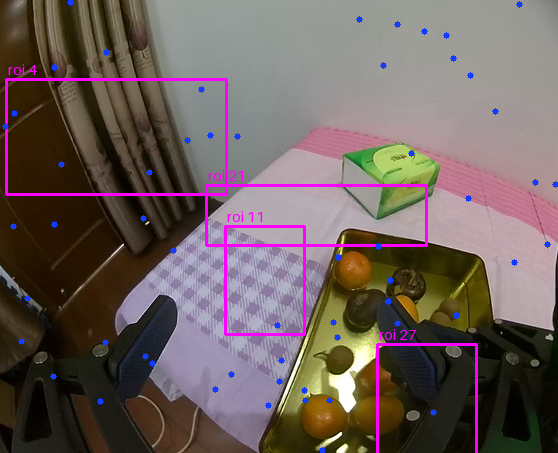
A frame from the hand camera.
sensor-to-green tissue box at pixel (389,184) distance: 29.8 centimetres
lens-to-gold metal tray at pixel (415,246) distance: 23.8 centimetres
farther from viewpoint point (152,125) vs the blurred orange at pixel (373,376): point (152,125)
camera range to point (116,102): 67.5 centimetres
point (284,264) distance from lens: 29.5 centimetres
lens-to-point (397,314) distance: 9.1 centimetres
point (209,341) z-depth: 23.0 centimetres
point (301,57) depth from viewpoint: 49.8 centimetres
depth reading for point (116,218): 85.8 centimetres
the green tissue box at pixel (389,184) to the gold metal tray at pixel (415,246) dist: 9.8 centimetres
